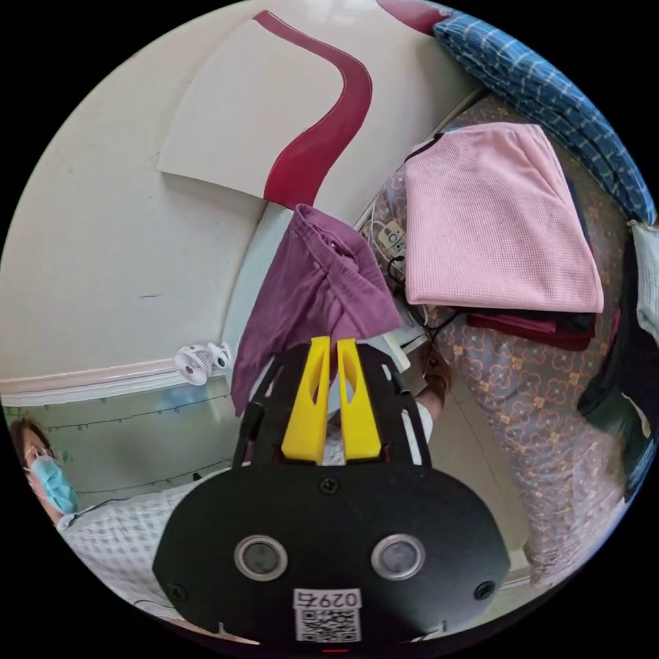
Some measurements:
the surface at x=473, y=345 or the surface at x=198, y=270 nearer to camera
The surface at x=473, y=345.
Going by depth from the camera, is the surface at x=193, y=252 the nearer one relative to the surface at x=382, y=169? (Y/N)
N.
Please compare the surface at x=193, y=319 and the surface at x=480, y=202 and say which is nearer to the camera.
The surface at x=480, y=202.
How far back from the lens is the surface at x=275, y=204?
Around 50.0 centimeters.
